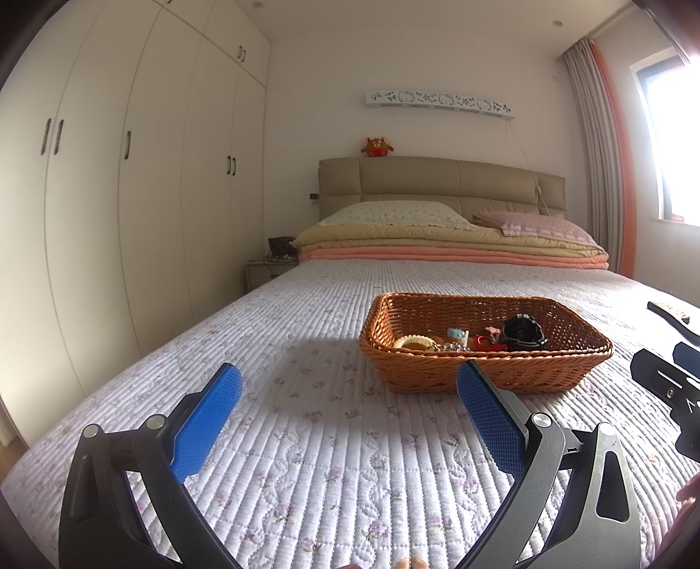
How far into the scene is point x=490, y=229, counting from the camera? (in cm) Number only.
112.8
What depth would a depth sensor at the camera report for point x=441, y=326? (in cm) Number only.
37.0
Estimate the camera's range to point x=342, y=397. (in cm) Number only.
25.5
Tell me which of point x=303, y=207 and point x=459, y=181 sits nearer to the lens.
point x=459, y=181
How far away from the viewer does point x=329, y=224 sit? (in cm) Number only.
120.8
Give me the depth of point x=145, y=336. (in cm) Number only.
88.9
